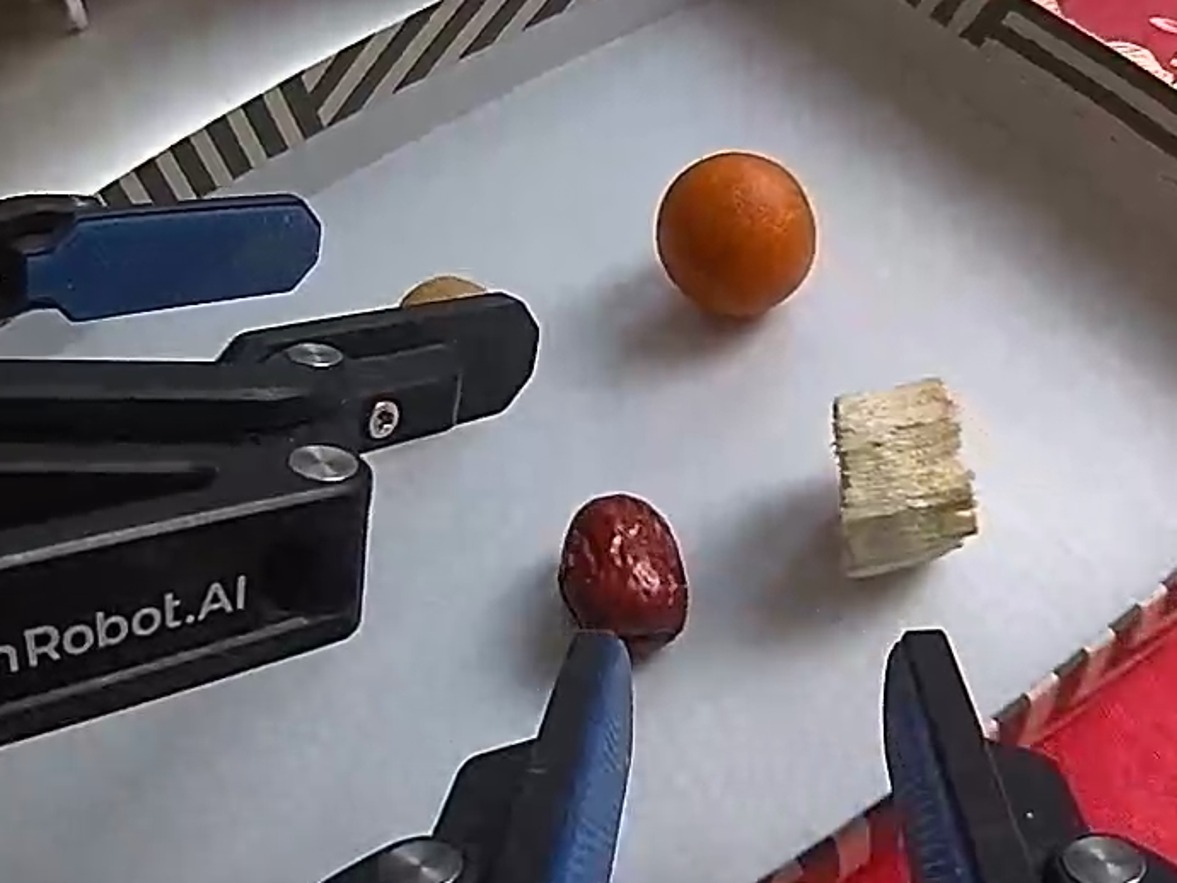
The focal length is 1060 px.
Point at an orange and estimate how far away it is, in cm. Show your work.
Location: (734, 225)
Opposite edges: (678, 176), (793, 290)
Apparent size = sqrt((793 - 678)**2 + (290 - 176)**2) = 162 px
Actual size ~ 3.2 cm
Distance from the camera = focal length * actual size / apparent size = 1060 * 3.2 / 162 = 20.9 cm
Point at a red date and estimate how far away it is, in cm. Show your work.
Location: (621, 563)
Opposite edges: (560, 567), (683, 567)
Apparent size = 683 - 560 = 123 px
Actual size ~ 2.1 cm
Distance from the camera = focal length * actual size / apparent size = 1060 * 2.1 / 123 = 18.1 cm
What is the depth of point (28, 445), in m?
0.08
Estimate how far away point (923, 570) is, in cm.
18.0
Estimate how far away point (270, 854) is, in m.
0.16
